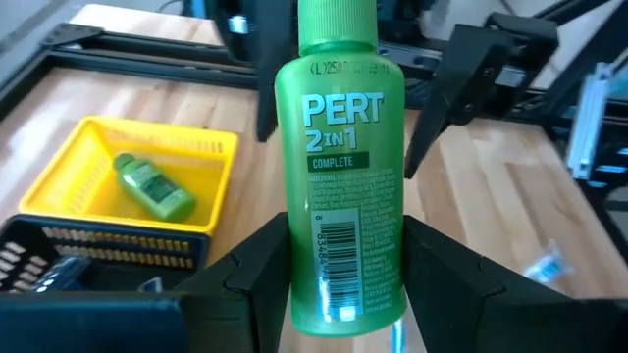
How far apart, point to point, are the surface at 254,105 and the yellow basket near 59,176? 237 mm
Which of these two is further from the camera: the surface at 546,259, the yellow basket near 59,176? the surface at 546,259
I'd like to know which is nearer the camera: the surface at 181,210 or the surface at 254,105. the surface at 181,210
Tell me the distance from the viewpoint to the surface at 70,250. 266 mm
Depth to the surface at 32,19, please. 1985 mm
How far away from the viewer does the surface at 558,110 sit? 472 mm
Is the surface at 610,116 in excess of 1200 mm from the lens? no
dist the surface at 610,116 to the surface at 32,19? 2844 mm
